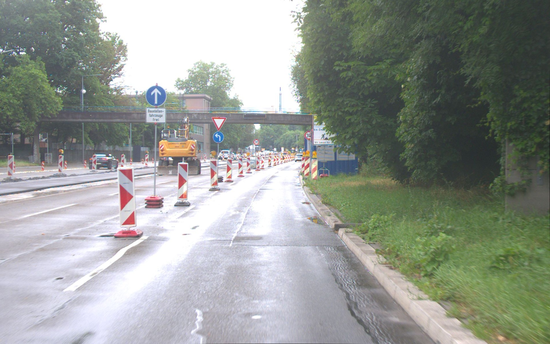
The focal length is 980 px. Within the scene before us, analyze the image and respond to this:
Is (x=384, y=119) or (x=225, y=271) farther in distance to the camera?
(x=384, y=119)

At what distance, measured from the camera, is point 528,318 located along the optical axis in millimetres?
6593

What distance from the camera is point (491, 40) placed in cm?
1558

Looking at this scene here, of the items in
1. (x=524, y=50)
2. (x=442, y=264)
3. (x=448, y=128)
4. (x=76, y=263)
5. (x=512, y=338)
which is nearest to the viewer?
(x=512, y=338)

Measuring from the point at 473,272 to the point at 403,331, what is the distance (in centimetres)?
203

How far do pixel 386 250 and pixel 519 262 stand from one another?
4.30 metres

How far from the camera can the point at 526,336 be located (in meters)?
6.82

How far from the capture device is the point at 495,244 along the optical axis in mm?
11801

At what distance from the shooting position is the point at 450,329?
782 cm

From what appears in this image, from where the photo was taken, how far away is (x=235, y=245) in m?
16.3

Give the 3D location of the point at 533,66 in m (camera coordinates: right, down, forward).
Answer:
(4.23, -1.64, 15.94)

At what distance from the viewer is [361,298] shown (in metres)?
10.5

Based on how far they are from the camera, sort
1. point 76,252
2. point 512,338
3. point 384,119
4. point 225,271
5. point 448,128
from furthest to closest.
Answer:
1. point 384,119
2. point 448,128
3. point 76,252
4. point 225,271
5. point 512,338

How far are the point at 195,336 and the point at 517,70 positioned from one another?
949 cm

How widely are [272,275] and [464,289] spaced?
12.1 feet

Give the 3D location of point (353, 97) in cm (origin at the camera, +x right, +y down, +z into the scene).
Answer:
(232, -204, 2845)

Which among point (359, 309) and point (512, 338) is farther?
point (359, 309)

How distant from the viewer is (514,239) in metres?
12.0

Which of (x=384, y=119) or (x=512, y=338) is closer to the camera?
(x=512, y=338)

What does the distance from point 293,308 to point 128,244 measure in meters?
6.67

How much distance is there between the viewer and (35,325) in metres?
8.54

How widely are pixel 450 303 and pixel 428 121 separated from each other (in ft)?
44.2

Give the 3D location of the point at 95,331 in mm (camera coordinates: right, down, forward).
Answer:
(-1508, 1371, 8326)
